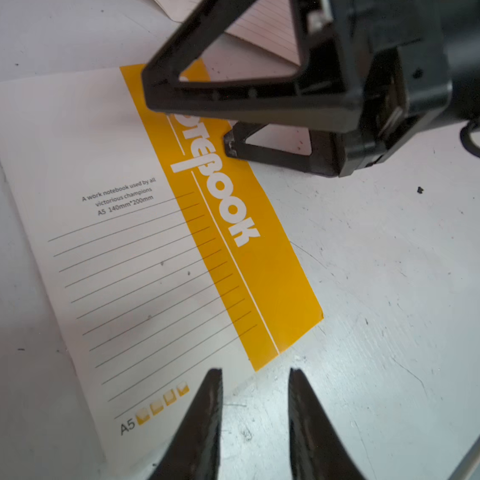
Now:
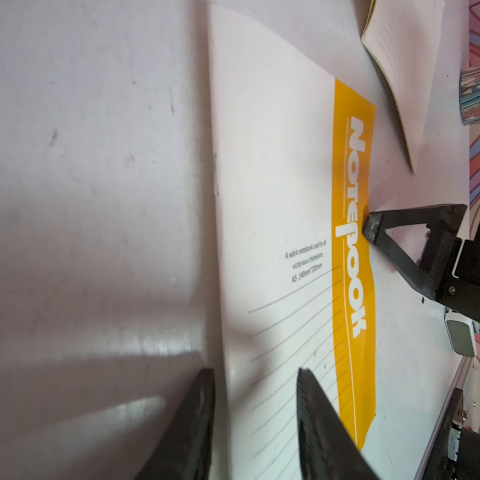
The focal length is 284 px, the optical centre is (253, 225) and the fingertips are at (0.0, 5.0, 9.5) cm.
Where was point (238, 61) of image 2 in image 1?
[8, 106]
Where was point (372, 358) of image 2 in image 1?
[288, 260]
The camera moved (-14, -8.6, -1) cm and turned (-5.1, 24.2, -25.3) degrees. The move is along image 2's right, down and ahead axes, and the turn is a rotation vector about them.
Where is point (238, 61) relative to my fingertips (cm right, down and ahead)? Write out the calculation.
Match in image 1: (8, 106)
Lens distortion: small
With the camera's turn undone = (8, 106) rotated by (5.1, -24.2, 25.3) degrees = (-209, -232)
Shift in x = -209 - 238 = -447 px
Pixels from centre = -209 - 253 = -462 px
Depth = (focal length * move right - pixels from centre * move ahead) / shift = (284 * (-14) - (-462) * (-1)) / (-447) = (-3976 - 462) / (-447) = -4438 / (-447) = 9.9 cm
Right of the camera ≈ -0.5 cm
Down from the camera ≈ -5.4 cm
Offset = (right, down, depth) - fingertips = (-0.5, -5.4, 9.9) - (0.0, 5.0, 9.5) = (-0.5, -10.4, 0.4) cm
If I closed now, would that point be between the fingertips? no
